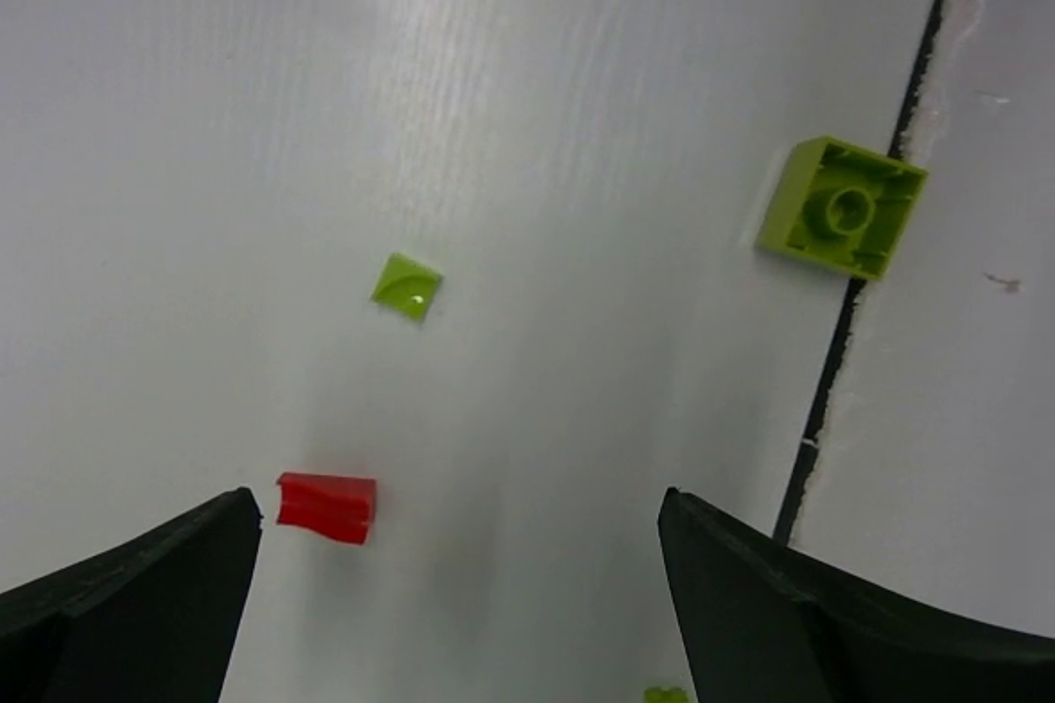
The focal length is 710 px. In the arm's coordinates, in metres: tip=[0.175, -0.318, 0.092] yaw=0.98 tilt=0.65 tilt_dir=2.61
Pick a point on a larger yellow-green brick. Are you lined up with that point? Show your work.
Larger yellow-green brick: at (838, 207)
Spot straight below the gripper: (478, 417)
Gap right in the image ≈ 0.106 m
Gap up in the image ≈ 0.065 m
Image right, in the arm's axes = (cos(yaw), sin(yaw)) = (cos(0.98), sin(0.98)) = (0.557, 0.830)
Image up, in the arm's axes = (-sin(yaw), cos(yaw)) = (-0.830, 0.557)
Move = gap right * image right + gap up * image up = 0.106 * (0.557, 0.830) + 0.065 * (-0.830, 0.557) = (0.005, 0.124) m
Target = tip + move = (0.175, -0.318) + (0.005, 0.124) = (0.180, -0.194) m
Distance to move = sqrt(0.005^2 + 0.124^2) = 0.124 m
Lined up (within 0.02 m)? 0.124 >= 0.02, so no
